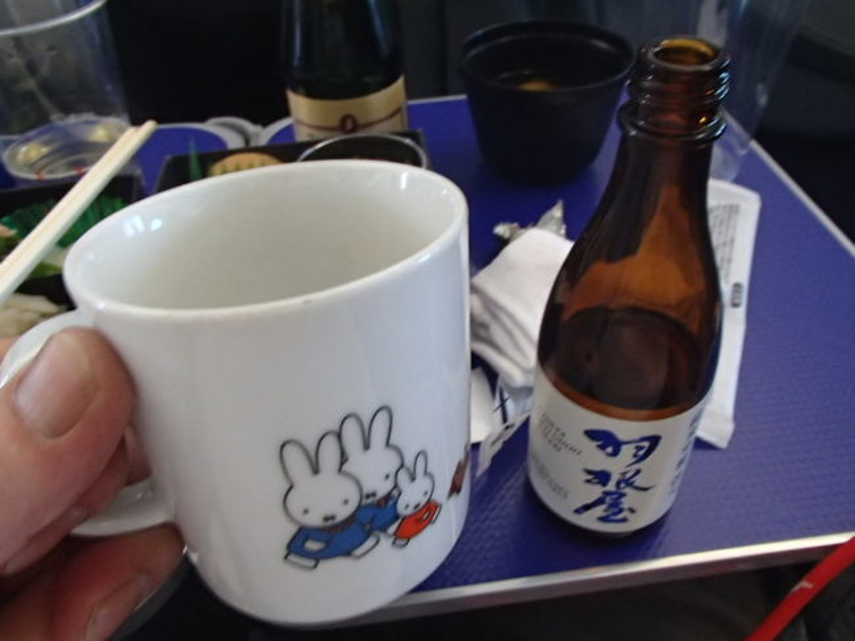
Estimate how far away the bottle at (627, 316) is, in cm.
20.1
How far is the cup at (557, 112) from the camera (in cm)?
40.5
